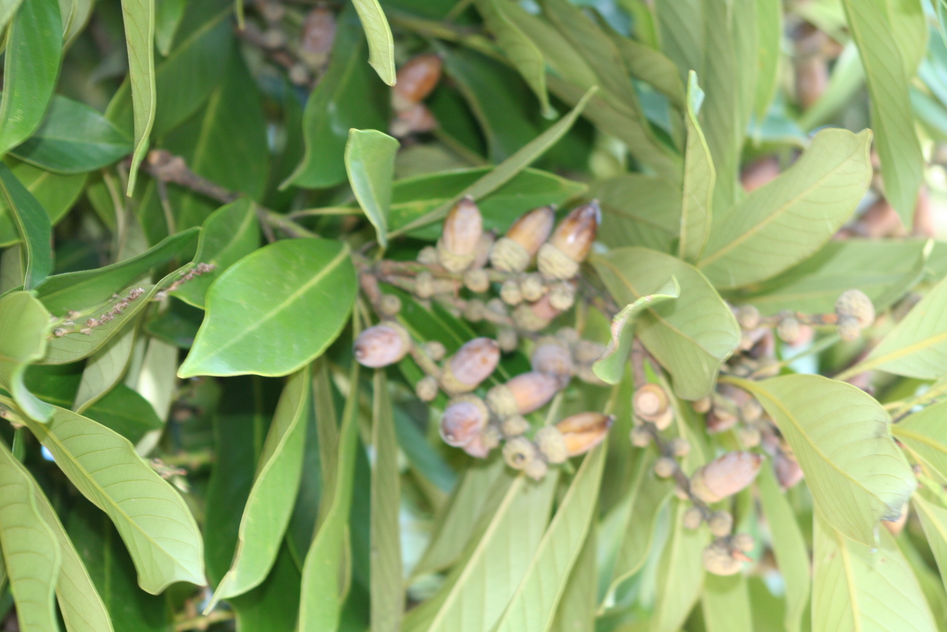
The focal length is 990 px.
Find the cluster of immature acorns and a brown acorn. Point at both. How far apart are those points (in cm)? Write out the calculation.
Cluster of immature acorns: at (483, 353), depth ≈ 28.8 cm
Brown acorn: at (725, 476), depth ≈ 28.2 cm
Offset across the image ≈ 7.8 cm
Depth offset = 28.8 - 28.2 = 0.6 cm
Distance = √(offset across the image² + depth offset²) = √(7.8² + 0.6²) = 7.8 cm
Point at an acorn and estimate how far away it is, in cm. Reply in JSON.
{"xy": [570, 242], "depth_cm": 29.1}
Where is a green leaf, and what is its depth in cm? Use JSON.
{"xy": [271, 492], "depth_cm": 25.8}
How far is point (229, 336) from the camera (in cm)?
24.1
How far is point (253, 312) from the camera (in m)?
0.249
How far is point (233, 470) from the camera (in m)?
0.335
